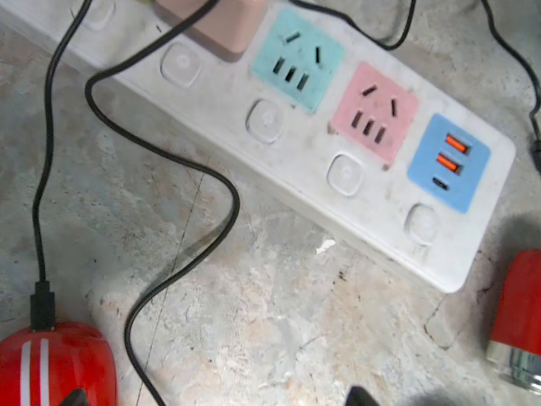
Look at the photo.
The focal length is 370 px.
Prompt: Which thirds line would the red shaver near (35, 385) have to cross the centre of the frame to reach: left or right?
Response: Right.

Prompt: If this photo were flipped left to right, would the white power strip near (453, 239) appear to the right or left of the red shaver near (35, 385)?
Response: Left.

Prompt: Scanning the photo bottom row first and moving up, which gets encountered later, the white power strip near (453, 239) or the red shaver near (35, 385)?
Response: The white power strip.

